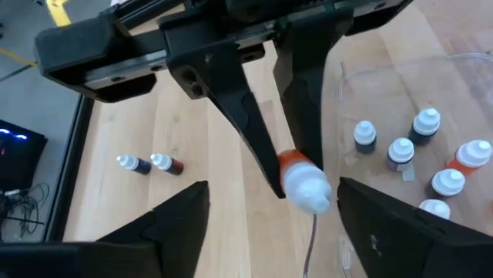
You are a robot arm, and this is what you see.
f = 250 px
Distance the end effector must still advance to draw even with the white-capped bottle at <425, 127>?
Answer: That'd be 0.094m.
From the tips of the fingers, how far is it to the white cap at <401, 149>?
Answer: The fingertips are 0.139m from the white cap at <401, 149>.
The gripper needs to line up with the small orange bottle at <305, 184>; what side-to-side move does that take?
Answer: Should be 0.013m to the right.
is the white-capped bottle at <425, 127> on the gripper's right side
Answer: Yes
